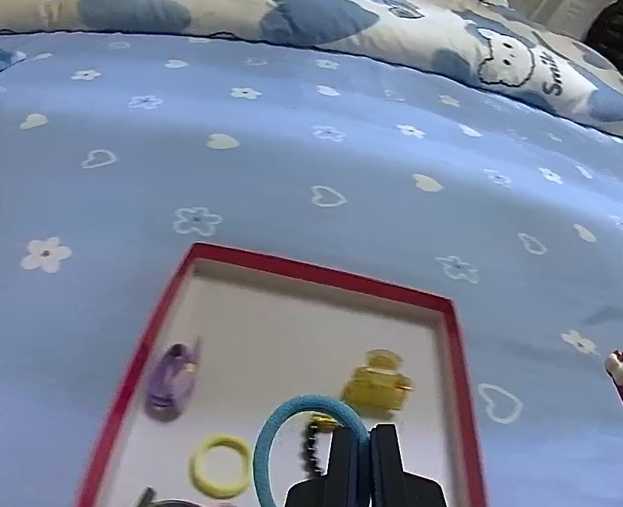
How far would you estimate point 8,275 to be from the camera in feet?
1.044

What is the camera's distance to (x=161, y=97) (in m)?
0.592

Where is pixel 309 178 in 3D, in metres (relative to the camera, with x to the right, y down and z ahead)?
(-0.003, -0.081, 0.504)

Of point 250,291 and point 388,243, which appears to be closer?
point 250,291

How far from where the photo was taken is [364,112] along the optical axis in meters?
0.687

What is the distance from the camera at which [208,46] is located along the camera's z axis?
2.569 feet

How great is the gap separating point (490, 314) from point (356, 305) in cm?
12.8

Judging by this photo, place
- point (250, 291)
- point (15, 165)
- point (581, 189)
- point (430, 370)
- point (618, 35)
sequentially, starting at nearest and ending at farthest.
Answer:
1. point (430, 370)
2. point (250, 291)
3. point (15, 165)
4. point (581, 189)
5. point (618, 35)

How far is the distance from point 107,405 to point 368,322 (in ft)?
0.662

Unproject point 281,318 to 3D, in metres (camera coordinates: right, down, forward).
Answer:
(-0.022, 0.048, 0.346)

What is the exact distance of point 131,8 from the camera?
76.8 centimetres

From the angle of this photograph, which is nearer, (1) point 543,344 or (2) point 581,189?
(1) point 543,344

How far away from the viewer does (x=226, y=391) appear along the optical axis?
28.7 centimetres

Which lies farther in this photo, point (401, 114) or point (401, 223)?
point (401, 114)

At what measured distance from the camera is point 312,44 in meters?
0.876

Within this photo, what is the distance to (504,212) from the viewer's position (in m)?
0.556

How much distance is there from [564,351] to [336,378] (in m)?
0.229

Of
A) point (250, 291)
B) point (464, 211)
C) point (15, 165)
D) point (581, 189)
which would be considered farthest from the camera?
point (581, 189)

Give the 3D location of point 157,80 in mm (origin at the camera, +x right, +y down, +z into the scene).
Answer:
(-226, -255, 631)

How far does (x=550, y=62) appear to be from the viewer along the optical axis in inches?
39.90

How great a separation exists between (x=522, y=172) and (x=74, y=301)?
632 millimetres

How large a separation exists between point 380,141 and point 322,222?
0.224 meters

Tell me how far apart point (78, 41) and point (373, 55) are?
22.73 inches
